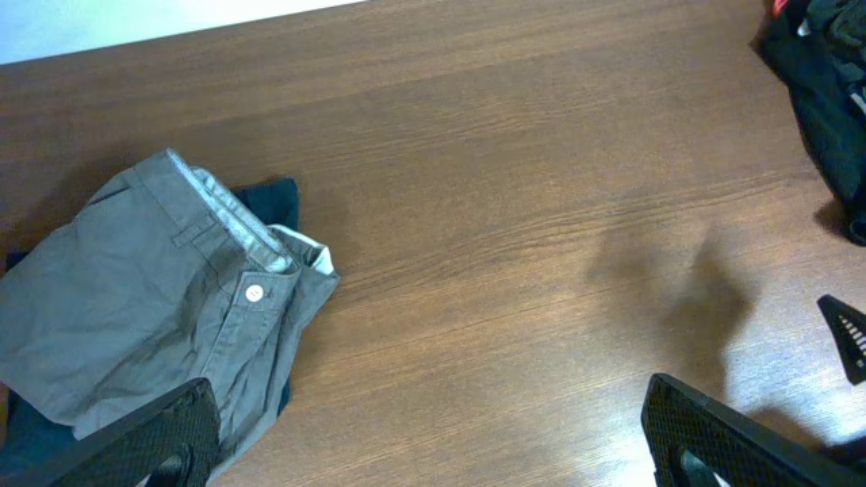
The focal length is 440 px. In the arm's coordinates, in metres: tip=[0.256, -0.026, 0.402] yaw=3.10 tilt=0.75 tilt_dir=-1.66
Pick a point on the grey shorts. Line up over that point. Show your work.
Grey shorts: at (137, 311)
Going straight down, the gripper lands at: (413, 382)
Offset right in the picture ≈ -0.263 m
Offset up in the picture ≈ 0.060 m
Picture right, in the arm's axes = (cos(yaw), sin(yaw)) = (cos(3.10), sin(3.10)) = (-0.999, 0.042)
Picture up, in the arm's axes = (-sin(yaw), cos(yaw)) = (-0.042, -0.999)
Move = offset right × picture right + offset up × picture up = -0.263 × (-0.999, 0.042) + 0.060 × (-0.042, -0.999) = (0.260, -0.071) m
Target = tip + move = (0.256, -0.026) + (0.260, -0.071) = (0.516, -0.097) m
Length of the move = √(0.260² + (-0.071)²) = 0.270 m
Lined up already (within 0.02 m)? 0.270 ≥ 0.02, so no
